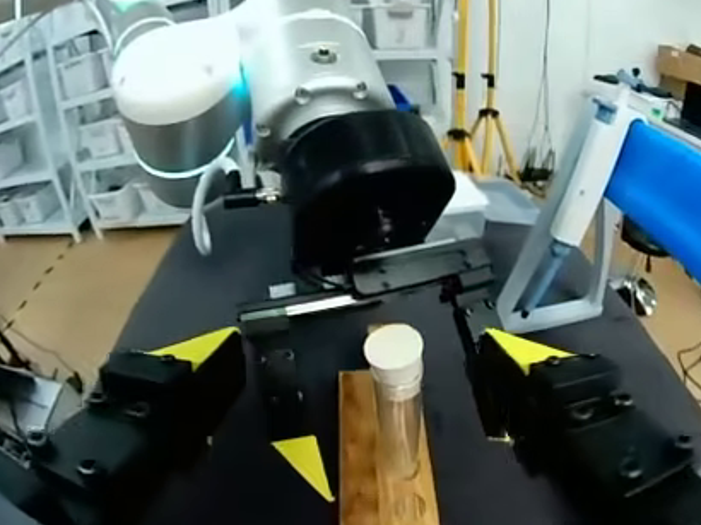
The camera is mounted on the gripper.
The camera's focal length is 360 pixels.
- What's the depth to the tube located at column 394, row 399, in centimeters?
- It's 13.9 cm away.
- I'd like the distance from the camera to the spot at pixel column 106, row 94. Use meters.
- Approximately 1.537 m.
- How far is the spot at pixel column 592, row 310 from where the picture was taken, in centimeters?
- It's roughly 38.5 cm from the lens.
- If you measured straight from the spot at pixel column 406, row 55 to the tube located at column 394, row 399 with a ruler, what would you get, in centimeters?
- 175.3 cm or so.
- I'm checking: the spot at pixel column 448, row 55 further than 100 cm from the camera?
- yes
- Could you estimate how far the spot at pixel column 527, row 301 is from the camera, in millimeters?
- It's about 305 mm away.
